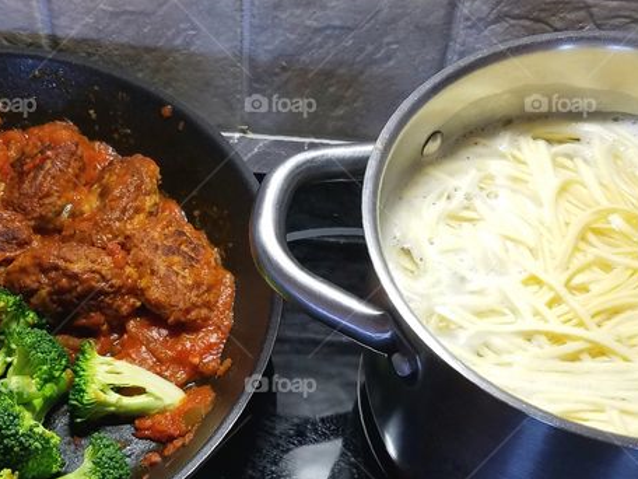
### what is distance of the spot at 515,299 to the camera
Close to 0.521 meters.

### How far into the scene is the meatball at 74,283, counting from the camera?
The meatball at 74,283 sits about 0.594 meters away.

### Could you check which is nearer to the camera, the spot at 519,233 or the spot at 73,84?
It looks like the spot at 519,233 is nearer.

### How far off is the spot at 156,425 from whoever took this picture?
Around 0.576 meters.

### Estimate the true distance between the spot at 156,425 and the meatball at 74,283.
Somewhere around 0.073 meters.

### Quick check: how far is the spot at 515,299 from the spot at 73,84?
That's roughly 0.242 meters.

